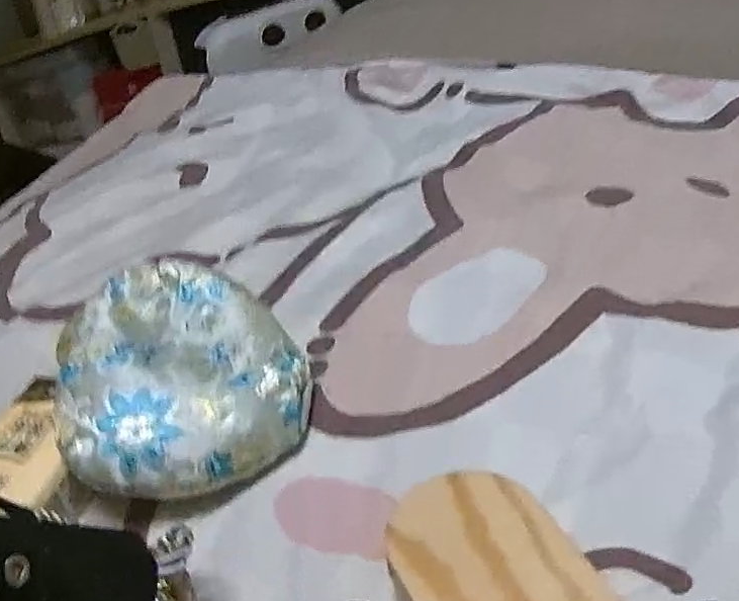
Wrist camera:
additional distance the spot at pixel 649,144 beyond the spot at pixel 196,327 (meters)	0.125
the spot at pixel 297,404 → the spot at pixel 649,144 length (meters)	0.253
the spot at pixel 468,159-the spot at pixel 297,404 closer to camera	spot at pixel 297,404
